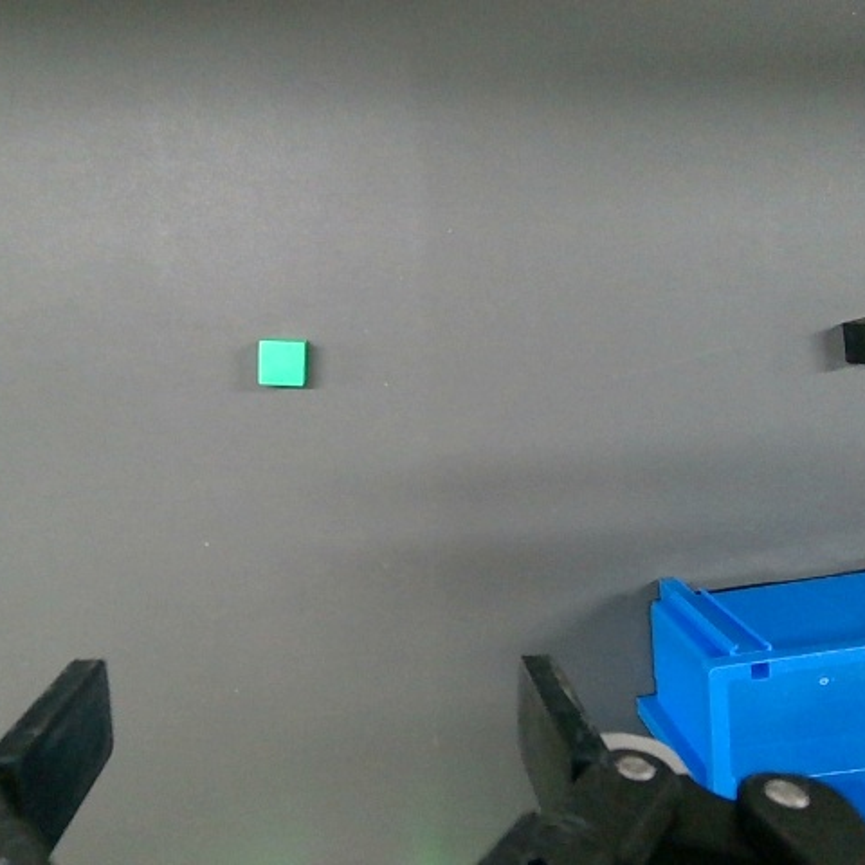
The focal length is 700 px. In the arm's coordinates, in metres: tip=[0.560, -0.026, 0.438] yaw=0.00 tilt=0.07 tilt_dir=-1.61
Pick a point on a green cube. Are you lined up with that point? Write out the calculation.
Green cube: pixel (280, 355)
Spot straight below the gripper: (350, 429)
Error right in the image ≈ -0.055 m
Error up in the image ≈ 0.065 m
Image right, in the arm's axes = (cos(yaw), sin(yaw)) = (cos(0.00), sin(0.00)) = (1.000, 0.000)
Image up, in the arm's axes = (-sin(yaw), cos(yaw)) = (0.000, 1.000)
Move = error right × image right + error up × image up = -0.055 × (1.000, 0.000) + 0.065 × (0.000, 1.000) = (-0.055, 0.065) m
Goal = tip + move = (0.560, -0.026) + (-0.055, 0.065) = (0.505, 0.039) m
Distance to move = √((-0.055)² + 0.065²) = 0.085 m
Lined up (within 0.02 m)? 0.085 ≥ 0.02, so no
